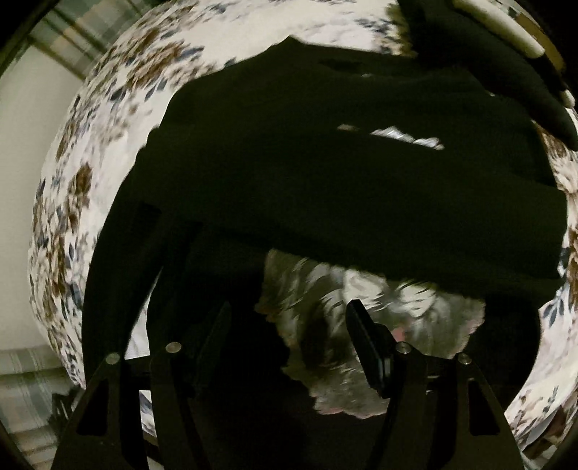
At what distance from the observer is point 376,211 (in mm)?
159

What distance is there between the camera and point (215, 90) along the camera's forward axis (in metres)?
0.206

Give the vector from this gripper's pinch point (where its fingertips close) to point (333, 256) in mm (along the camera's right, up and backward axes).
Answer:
(35, 28, -42)

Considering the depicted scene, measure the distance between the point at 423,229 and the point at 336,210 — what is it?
0.071m

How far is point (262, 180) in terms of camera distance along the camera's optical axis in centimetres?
17.2

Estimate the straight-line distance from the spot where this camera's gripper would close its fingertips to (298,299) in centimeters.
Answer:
5.3

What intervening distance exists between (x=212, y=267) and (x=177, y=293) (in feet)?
0.154

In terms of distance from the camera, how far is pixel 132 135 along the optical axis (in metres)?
0.263

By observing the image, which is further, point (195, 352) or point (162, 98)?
point (162, 98)

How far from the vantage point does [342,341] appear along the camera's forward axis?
17.1 centimetres

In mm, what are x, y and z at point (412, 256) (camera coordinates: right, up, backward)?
(97, -9, -151)

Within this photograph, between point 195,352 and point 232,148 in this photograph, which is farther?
point 232,148

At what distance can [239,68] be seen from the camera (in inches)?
8.37

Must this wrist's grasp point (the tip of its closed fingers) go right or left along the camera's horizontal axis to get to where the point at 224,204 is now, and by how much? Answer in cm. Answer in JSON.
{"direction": "left", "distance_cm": 5.2}

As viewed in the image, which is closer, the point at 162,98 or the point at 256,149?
the point at 256,149

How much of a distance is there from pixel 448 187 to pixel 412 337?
133 millimetres

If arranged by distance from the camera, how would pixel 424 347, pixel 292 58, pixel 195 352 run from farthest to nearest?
pixel 292 58 > pixel 424 347 > pixel 195 352

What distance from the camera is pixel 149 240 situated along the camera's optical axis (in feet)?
0.649

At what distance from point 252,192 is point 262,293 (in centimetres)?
8.5

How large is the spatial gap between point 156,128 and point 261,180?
143 millimetres

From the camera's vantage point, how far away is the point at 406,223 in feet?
0.500

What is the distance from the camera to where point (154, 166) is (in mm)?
176

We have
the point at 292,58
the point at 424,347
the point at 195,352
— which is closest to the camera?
the point at 195,352

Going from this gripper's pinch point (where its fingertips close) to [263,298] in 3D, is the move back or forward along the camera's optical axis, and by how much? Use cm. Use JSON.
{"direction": "forward", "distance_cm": 5.7}

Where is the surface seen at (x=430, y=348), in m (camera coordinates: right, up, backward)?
(0.129, -0.093, -0.153)

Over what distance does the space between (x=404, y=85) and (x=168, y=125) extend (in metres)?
0.266

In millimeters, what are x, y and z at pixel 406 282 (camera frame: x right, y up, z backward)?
(99, -31, -163)
